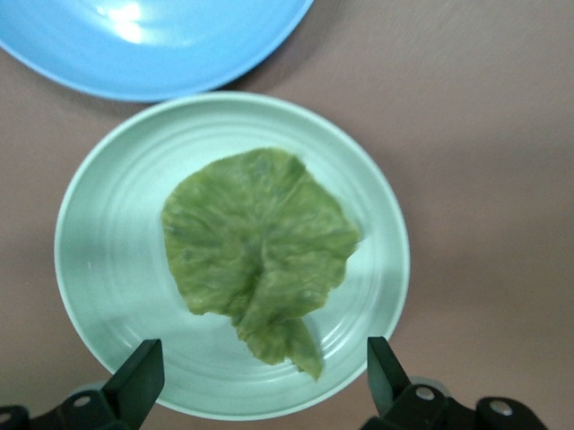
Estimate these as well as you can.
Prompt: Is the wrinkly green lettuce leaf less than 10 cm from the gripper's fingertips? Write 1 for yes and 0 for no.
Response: 1

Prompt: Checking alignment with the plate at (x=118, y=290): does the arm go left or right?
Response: left

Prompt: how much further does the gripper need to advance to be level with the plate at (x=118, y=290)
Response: 4.9 cm

